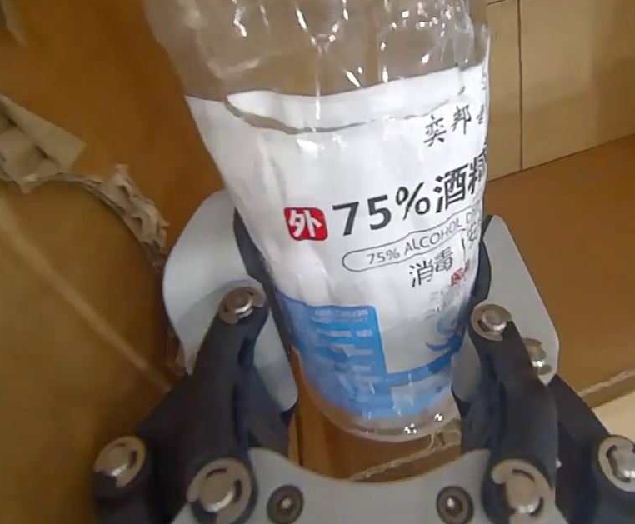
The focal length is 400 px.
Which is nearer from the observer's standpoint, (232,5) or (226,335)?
(232,5)

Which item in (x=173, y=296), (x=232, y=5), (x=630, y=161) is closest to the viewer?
(x=232, y=5)

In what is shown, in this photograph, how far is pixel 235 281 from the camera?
0.333 feet

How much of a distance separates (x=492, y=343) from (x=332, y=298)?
1.41 inches

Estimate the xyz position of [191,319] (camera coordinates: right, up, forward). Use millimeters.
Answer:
(-29, -13, 98)

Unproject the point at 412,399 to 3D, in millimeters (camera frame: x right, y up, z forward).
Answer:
(27, -38, 112)

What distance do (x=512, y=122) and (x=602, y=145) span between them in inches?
3.14

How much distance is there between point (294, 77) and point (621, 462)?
0.086 meters

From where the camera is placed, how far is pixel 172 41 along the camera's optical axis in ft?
0.209

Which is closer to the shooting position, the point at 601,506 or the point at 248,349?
the point at 601,506

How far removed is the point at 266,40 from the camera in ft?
0.199

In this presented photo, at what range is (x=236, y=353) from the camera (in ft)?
0.283

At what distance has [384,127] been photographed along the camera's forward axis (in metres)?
0.066

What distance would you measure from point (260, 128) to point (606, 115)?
286 mm

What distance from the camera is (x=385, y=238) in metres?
0.079

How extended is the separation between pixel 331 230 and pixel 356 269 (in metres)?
0.011

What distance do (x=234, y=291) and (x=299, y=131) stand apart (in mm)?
44

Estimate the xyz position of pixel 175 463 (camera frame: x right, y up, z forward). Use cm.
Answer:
(-2.4, -3.4, 7.4)

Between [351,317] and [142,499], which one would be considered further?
[351,317]

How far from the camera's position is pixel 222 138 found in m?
0.073

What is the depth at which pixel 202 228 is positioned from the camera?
11.0 centimetres

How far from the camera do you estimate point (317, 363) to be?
4.34 inches

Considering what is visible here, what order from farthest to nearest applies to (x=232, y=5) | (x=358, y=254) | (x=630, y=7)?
(x=630, y=7) > (x=358, y=254) > (x=232, y=5)
